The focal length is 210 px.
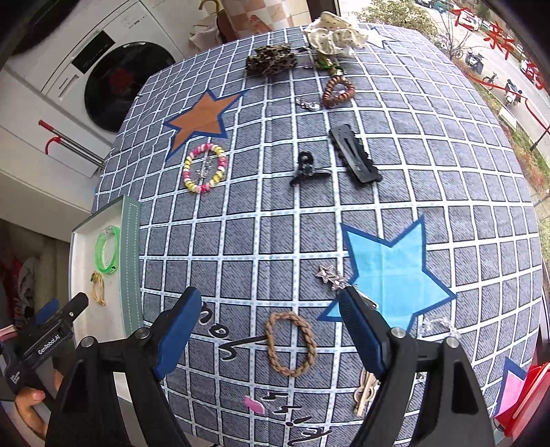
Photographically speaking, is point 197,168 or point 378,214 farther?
point 197,168

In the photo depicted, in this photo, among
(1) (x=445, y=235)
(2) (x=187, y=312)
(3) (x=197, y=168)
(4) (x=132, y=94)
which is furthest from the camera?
(4) (x=132, y=94)

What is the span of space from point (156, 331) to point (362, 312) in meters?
0.090

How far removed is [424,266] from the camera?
0.155 meters

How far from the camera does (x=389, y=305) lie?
0.157 meters

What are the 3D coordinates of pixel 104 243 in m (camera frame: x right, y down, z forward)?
(-0.279, 0.016, 0.279)

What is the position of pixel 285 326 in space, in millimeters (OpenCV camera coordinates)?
(15, 83, 179)

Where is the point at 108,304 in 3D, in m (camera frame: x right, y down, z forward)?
(-0.253, 0.109, 0.248)

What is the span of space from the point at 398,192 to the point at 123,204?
1.086 feet

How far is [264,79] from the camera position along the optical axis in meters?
0.272

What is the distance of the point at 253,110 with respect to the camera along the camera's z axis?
0.252 metres

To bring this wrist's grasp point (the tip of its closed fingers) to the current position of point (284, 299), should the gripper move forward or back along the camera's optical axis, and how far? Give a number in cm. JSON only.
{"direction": "forward", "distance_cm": 5.6}

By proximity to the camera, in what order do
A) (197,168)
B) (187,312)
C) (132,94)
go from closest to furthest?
(187,312) < (197,168) < (132,94)

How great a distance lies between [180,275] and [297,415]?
0.645 feet

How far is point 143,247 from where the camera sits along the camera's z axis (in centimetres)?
25.2

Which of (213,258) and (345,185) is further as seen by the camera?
(213,258)

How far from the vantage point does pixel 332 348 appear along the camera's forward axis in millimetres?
162

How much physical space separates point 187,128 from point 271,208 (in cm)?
20.7

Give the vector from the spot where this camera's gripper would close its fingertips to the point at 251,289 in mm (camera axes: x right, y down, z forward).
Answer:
(-18, 15, 67)

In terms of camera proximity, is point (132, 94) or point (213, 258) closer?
point (213, 258)

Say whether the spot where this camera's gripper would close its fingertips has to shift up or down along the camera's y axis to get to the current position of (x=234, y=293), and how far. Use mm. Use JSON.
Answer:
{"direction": "down", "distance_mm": 21}

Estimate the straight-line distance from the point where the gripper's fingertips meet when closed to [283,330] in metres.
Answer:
0.072

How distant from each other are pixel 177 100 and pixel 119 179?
19.1 cm

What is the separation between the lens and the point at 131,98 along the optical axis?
0.707 meters

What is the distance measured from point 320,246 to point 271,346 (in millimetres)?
102

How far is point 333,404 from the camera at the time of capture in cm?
14.4

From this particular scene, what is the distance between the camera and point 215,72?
1.064ft
